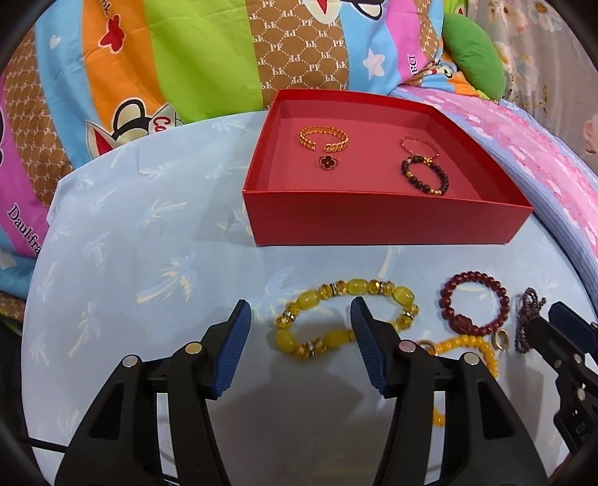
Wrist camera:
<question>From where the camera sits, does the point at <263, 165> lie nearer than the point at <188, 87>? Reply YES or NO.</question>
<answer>YES.</answer>
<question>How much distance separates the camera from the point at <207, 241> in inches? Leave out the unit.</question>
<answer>6.6</answer>
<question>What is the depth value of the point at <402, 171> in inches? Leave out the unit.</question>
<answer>8.6</answer>
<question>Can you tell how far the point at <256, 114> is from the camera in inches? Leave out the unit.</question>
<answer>11.8</answer>
